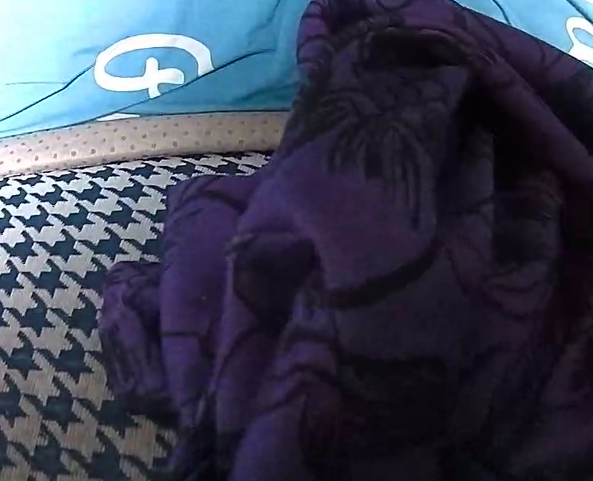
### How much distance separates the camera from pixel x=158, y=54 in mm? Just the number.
319

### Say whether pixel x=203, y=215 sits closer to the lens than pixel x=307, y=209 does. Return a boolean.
False

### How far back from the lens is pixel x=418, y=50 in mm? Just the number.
164

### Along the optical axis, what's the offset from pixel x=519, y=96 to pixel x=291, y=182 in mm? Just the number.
-36

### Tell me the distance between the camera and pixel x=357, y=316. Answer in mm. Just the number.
113

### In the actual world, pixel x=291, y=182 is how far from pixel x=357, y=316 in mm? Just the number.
37

